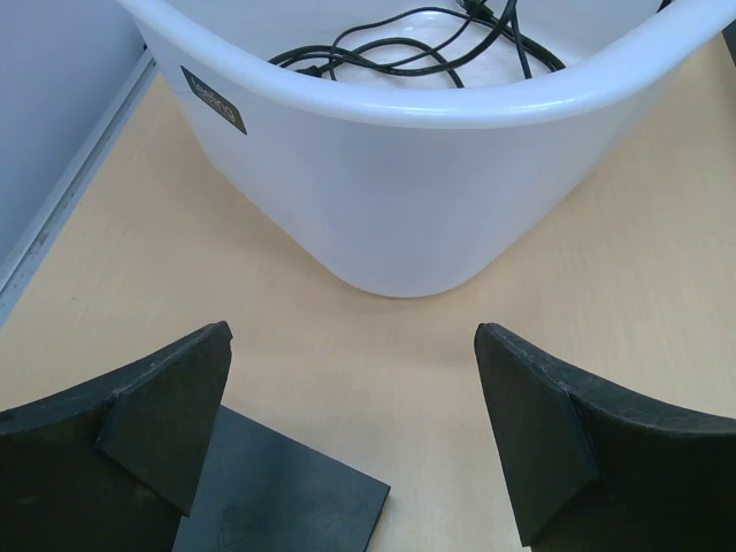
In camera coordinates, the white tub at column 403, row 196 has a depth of 0.16 meters.
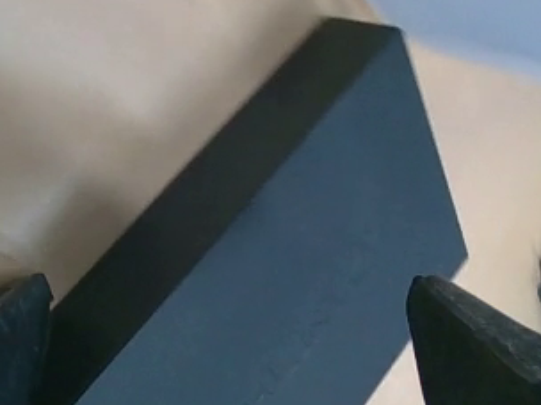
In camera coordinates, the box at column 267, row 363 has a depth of 0.18 meters.
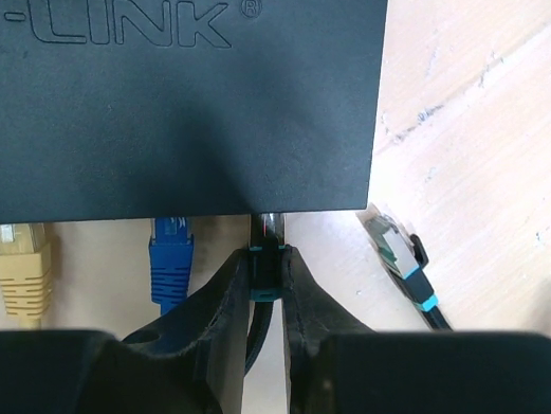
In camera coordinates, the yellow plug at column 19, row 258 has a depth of 0.12 meters.
